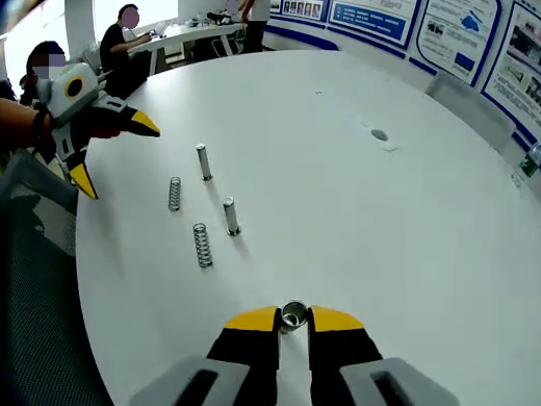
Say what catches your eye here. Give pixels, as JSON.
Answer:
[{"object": "metal ring", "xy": [292, 313]}]

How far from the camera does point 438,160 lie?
0.377m

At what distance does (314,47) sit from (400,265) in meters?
3.179

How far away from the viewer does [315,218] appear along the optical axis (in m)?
0.275

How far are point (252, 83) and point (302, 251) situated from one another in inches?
19.18

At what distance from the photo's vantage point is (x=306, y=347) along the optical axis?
7.06 inches

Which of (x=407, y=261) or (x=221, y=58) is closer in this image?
(x=407, y=261)

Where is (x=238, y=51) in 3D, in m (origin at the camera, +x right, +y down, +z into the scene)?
(-0.414, -1.738, 2.085)

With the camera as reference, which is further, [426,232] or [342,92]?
[342,92]

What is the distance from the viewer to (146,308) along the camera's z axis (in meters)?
0.194

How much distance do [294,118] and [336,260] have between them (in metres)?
0.305

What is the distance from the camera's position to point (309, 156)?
13.77 inches

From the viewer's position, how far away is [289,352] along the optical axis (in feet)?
0.578

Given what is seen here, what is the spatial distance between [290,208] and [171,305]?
7.39 inches

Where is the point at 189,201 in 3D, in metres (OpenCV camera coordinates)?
(-0.110, -0.002, 0.286)

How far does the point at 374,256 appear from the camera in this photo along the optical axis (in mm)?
241

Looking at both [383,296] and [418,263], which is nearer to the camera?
[383,296]

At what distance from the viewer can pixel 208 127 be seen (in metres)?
0.397
